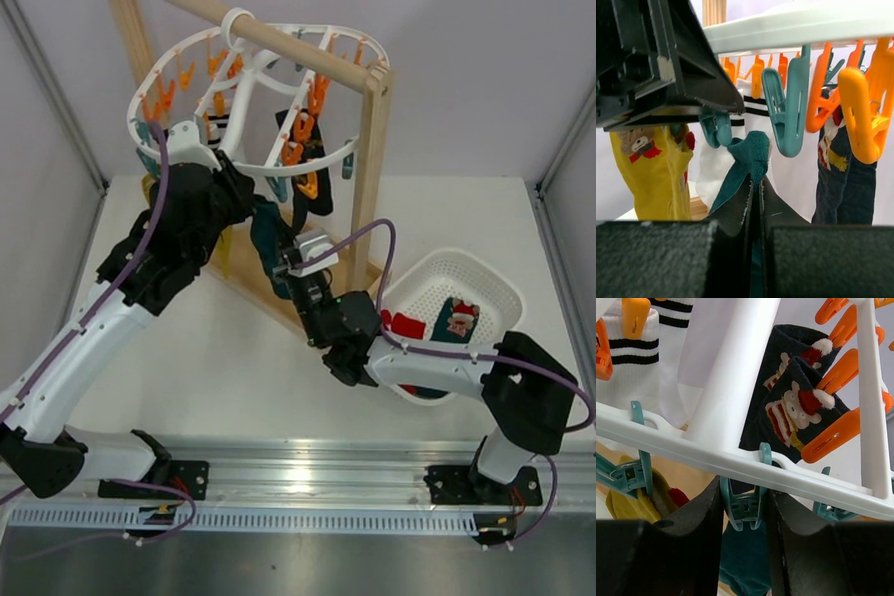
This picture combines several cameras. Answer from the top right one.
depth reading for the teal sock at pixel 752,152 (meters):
0.135
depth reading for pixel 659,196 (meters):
0.343
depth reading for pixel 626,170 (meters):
0.312
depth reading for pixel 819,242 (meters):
0.032
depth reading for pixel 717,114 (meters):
0.187
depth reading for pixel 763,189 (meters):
0.113
